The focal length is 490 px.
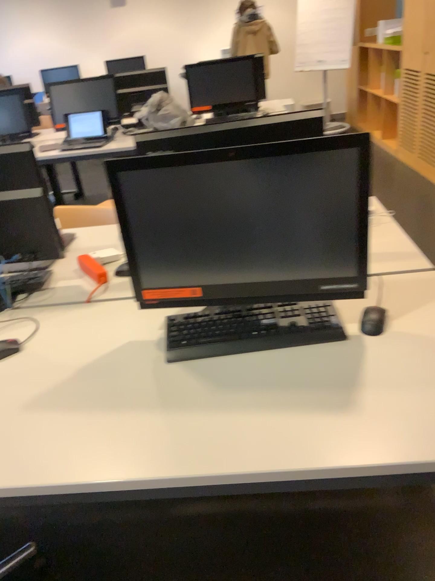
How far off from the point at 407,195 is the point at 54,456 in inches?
156

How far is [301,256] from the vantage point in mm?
1159

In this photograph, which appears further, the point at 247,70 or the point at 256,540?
the point at 247,70

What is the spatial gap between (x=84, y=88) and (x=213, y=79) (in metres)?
1.07

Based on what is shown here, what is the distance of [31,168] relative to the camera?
149 cm

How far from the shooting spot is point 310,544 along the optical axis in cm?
150

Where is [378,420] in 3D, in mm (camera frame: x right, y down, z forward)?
(317, 265, 949)

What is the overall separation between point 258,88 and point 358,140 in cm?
323

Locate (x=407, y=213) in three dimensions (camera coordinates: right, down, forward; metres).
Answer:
(1.55, -0.57, 3.94)

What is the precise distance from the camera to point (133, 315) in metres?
1.40

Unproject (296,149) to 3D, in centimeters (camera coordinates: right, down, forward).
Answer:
(17, -29, 104)

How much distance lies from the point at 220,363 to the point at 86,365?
340 millimetres

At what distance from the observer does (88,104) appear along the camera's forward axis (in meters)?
4.05

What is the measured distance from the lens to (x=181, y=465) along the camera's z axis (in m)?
0.91

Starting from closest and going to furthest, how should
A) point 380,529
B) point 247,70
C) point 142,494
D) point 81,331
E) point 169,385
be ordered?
point 169,385, point 81,331, point 380,529, point 142,494, point 247,70

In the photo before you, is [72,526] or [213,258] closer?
[213,258]

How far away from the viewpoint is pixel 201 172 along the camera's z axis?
1099 millimetres

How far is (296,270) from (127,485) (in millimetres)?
609

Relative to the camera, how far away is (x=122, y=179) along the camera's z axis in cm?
110

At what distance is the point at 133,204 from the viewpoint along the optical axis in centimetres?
114

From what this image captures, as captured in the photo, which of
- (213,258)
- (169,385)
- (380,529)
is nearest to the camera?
(169,385)

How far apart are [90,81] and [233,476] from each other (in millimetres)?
3881

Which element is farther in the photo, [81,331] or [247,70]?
[247,70]
